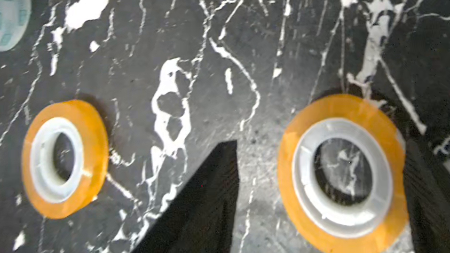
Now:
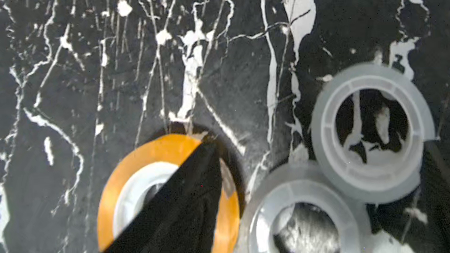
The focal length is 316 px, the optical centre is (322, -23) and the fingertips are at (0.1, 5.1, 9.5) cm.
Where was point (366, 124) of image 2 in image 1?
out of view
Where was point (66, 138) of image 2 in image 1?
[245, 73]
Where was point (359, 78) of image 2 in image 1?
out of view
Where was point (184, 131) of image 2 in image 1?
[361, 94]
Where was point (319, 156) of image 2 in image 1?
out of view
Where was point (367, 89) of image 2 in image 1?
out of view
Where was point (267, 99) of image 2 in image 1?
out of view
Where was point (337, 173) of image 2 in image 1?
out of view
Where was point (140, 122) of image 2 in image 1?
[317, 75]
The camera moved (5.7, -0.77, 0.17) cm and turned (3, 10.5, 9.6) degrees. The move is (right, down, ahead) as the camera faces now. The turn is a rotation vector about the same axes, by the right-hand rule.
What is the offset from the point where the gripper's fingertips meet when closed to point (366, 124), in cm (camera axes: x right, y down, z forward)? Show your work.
In image 1: out of view, so can't triangulate
Depth ~ 11.8 cm
Right of the camera ~ 1.7 cm
Down from the camera ~ 5.1 cm
Offset = (right, down, depth) - fingertips = (1.7, 5.1, 11.8) - (0.1, 5.1, 9.5) = (1.6, 0.0, 2.3) cm
Between the fingers? no
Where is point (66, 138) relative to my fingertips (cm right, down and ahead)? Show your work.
In image 1: (245, 73)
Lens distortion: small
With the camera's turn undone = (245, 73) rotated by (-3, -10.5, -9.6) degrees = (199, 115)
Parallax in x = 199 - 66 = 133 px
Pixels from centre = 199 - 322 = -123 px
Depth = (focal length * move right - pixels from centre * move ahead) / parallax = (316 * 5.7 - (-123) * 0.17) / 133 = (1801.2 - (-20.91)) / 133 = 1822.11 / 133 = 13.7 cm
Right of the camera ~ -11.1 cm
Down from the camera ~ 6.5 cm
Offset = (right, down, depth) - fingertips = (-11.1, 6.5, 13.7) - (0.1, 5.1, 9.5) = (-11.2, 1.4, 4.2) cm
Between the fingers? no
